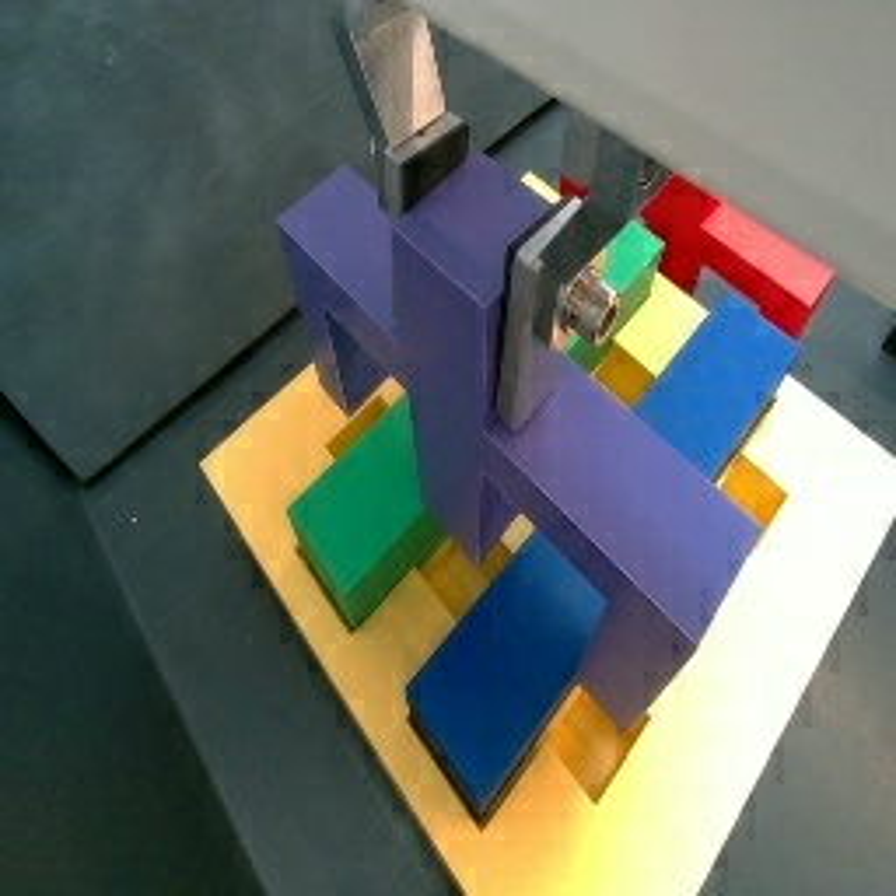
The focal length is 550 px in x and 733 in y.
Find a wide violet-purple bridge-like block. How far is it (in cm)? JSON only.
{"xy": [414, 299], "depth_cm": 13.8}
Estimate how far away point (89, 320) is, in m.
0.303
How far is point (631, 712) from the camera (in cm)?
16.3
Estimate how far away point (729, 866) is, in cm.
22.7
